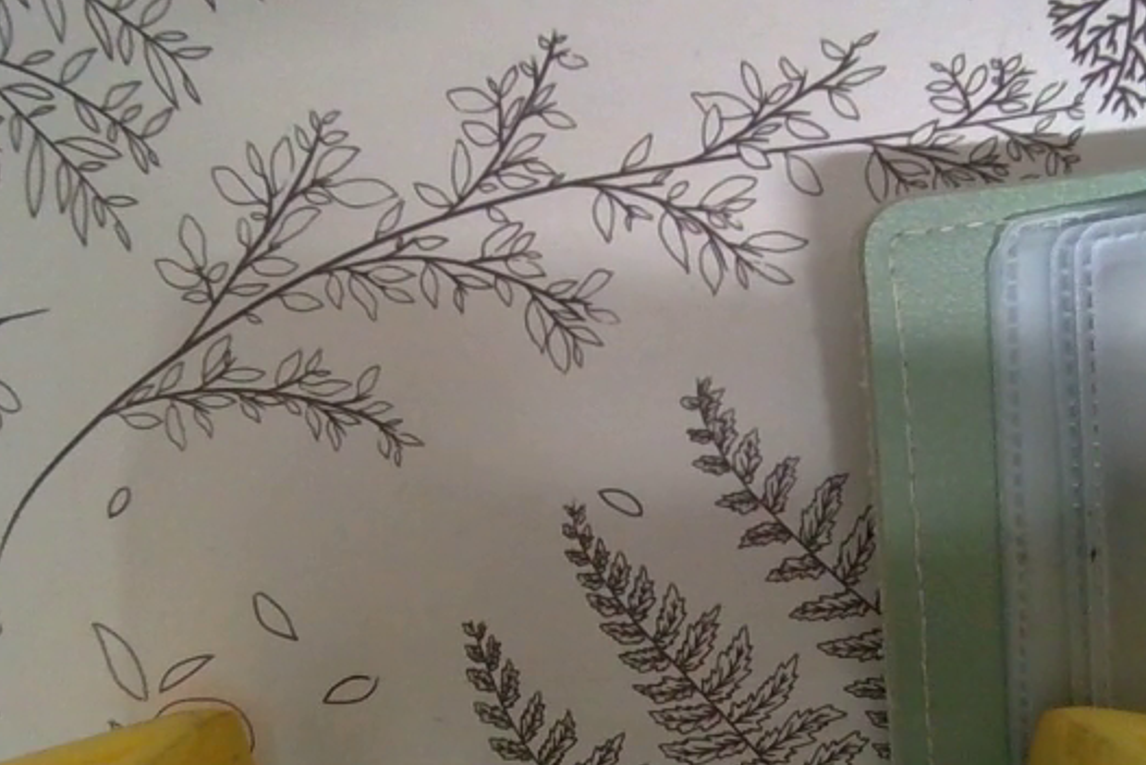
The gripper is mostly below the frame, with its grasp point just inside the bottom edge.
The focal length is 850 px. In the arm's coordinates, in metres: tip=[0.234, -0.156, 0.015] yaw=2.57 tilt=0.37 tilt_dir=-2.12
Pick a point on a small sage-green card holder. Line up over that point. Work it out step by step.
Small sage-green card holder: pixel (1007, 617)
Where the gripper would land: (670, 727)
Offset right in the image: about 0.036 m
Offset up in the image: about 0.014 m
Image right, in the arm's axes = (cos(yaw), sin(yaw)) = (cos(2.57), sin(2.57)) = (-0.841, 0.541)
Image up, in the arm's axes = (-sin(yaw), cos(yaw)) = (-0.541, -0.841)
Move = offset right * image right + offset up * image up = 0.036 * (-0.841, 0.541) + 0.014 * (-0.541, -0.841) = (-0.038, 0.008) m
Goal = tip + move = (0.234, -0.156) + (-0.038, 0.008) = (0.196, -0.148) m
Distance to move = sqrt((-0.038)^2 + 0.008^2) = 0.039 m
Already lined up (within 0.02 m)? 0.039 >= 0.02, so no
